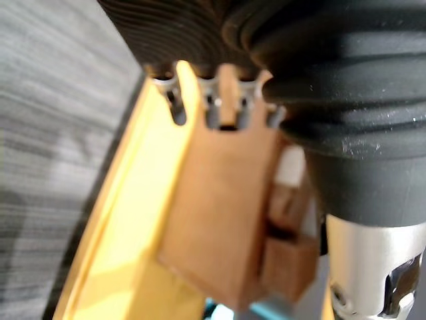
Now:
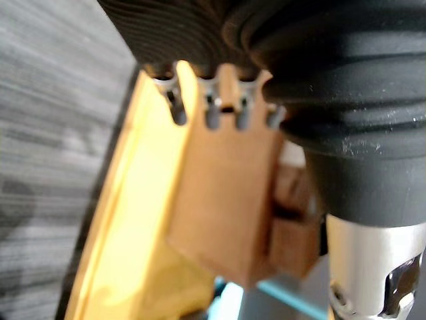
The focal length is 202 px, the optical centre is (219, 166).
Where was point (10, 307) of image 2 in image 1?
out of view
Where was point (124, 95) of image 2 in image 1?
[125, 109]
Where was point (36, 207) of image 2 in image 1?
[26, 218]
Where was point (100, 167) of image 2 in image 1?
[95, 179]
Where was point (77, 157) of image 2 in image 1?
[73, 169]
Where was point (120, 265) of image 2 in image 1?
[108, 282]
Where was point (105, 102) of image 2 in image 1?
[105, 115]
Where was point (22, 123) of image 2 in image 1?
[21, 133]
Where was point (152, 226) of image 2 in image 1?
[144, 241]
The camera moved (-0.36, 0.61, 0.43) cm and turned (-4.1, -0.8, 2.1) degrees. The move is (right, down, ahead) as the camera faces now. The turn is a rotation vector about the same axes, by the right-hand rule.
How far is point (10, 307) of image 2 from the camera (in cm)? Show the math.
Match in image 1: out of view, so can't triangulate
Estimated depth ≈ 51.3 cm
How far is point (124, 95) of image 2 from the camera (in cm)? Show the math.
Match in image 1: (125, 109)
Lens distortion: small
With the camera's turn undone = (125, 109) rotated by (4.1, 0.8, -2.1) degrees = (124, 97)
Disparity in y = 97 − 95 = 2 px, too small to triangulate
Estimated depth ≈ 66.4 cm
